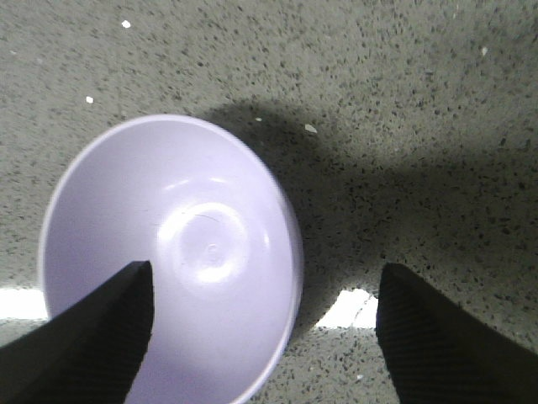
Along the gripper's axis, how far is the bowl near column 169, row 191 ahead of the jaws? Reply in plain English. The fingertips would draw level with the bowl near column 169, row 191 after a forward move of 3.9 inches.
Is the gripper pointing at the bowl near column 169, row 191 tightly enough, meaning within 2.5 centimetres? No
